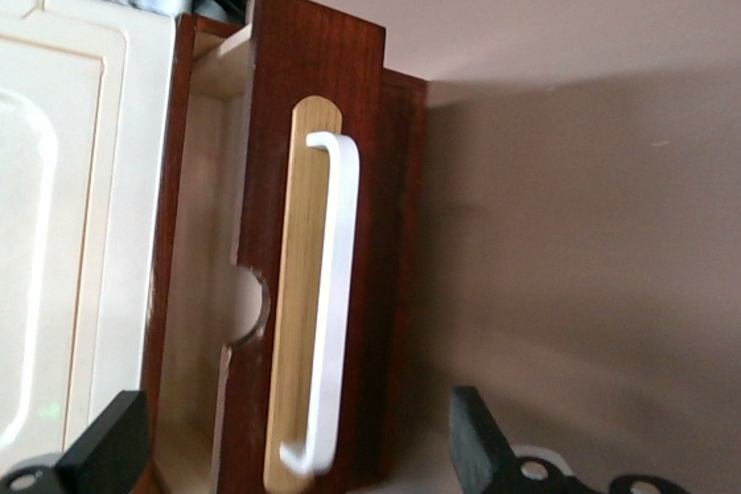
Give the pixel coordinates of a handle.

330,307

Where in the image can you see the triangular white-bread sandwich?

no triangular white-bread sandwich visible

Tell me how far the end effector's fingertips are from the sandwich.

no sandwich in view

